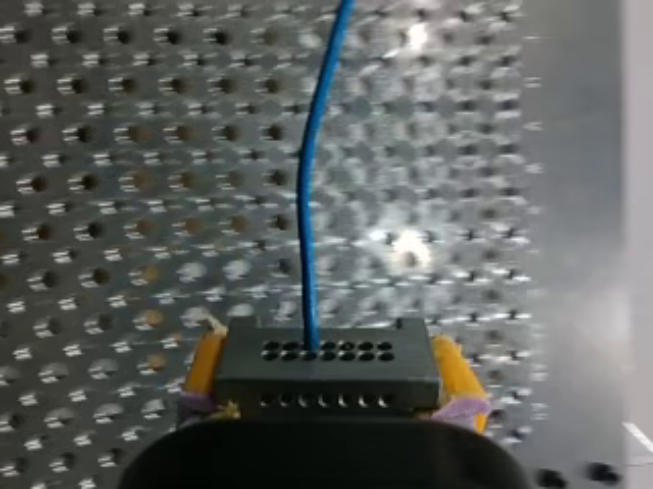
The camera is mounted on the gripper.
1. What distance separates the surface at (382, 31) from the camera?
11.0in
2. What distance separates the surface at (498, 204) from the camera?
11.6in
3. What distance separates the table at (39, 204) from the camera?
10.0in
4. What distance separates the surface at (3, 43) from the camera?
9.8in
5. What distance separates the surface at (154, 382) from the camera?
10.6in
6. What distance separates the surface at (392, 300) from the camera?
11.3in
